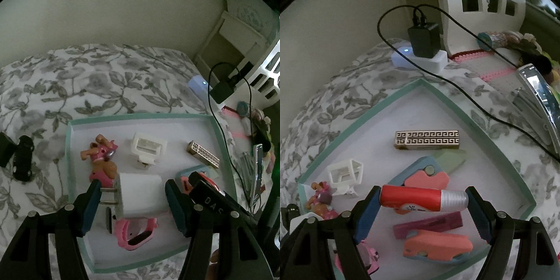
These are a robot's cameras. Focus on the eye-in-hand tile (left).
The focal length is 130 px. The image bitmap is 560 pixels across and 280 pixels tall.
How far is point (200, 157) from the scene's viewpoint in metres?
0.24

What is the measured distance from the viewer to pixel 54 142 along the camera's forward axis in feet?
0.63

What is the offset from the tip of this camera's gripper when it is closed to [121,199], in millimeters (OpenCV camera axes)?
(-7, 5, -29)

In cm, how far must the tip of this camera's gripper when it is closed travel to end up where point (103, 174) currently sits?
4.6

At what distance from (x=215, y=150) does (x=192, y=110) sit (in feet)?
0.35

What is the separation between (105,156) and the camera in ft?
0.58

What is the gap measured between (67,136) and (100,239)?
16.3 cm

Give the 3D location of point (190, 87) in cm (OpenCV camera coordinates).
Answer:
(14.5, -14.8, 33.5)

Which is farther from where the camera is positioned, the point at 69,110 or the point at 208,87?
the point at 208,87

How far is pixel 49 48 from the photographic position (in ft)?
0.93

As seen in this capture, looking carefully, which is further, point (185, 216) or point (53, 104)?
point (53, 104)

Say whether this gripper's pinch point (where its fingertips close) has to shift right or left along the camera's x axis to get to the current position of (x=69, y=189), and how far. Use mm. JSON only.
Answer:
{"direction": "left", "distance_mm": 85}

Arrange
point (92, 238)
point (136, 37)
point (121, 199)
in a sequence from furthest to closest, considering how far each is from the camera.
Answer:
point (136, 37) → point (92, 238) → point (121, 199)

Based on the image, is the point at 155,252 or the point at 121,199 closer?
the point at 121,199

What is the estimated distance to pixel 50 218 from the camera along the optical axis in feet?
0.19

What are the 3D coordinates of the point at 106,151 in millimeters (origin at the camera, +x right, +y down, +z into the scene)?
(-46, 16, 180)

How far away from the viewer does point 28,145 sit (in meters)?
0.16

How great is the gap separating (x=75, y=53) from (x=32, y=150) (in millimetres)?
296

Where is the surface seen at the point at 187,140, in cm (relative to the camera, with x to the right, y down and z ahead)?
(9.7, 0.0, 25.6)

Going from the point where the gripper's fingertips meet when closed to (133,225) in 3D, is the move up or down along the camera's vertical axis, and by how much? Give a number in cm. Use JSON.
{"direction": "down", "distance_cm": 7.5}

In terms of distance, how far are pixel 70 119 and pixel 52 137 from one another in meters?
0.05

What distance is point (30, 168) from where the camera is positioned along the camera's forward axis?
0.16 m

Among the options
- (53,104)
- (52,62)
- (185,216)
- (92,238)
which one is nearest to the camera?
(185,216)

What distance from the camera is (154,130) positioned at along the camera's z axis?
24.4cm

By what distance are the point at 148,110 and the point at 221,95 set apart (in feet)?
0.66

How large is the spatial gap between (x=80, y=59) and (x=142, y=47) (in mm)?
213

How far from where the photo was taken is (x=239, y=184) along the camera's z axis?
25.8 cm
